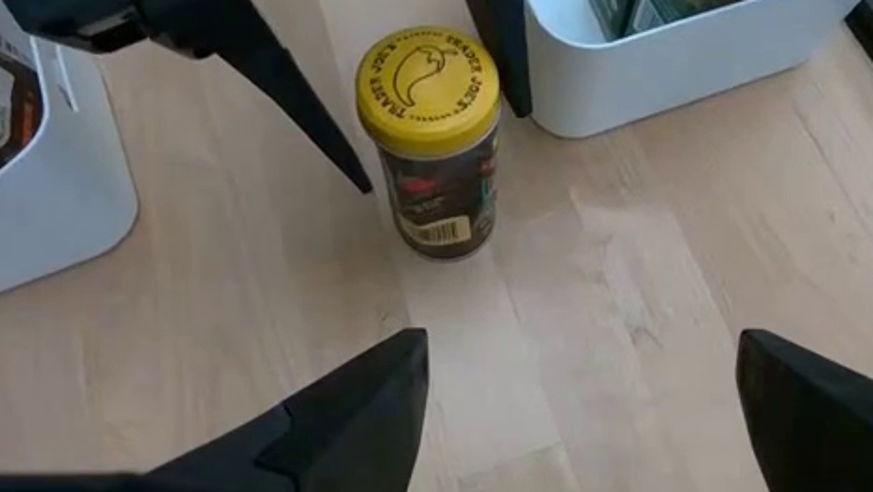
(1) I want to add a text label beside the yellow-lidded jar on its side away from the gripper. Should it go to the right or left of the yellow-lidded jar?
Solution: Left
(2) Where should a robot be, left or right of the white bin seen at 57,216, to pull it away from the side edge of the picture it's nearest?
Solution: Right
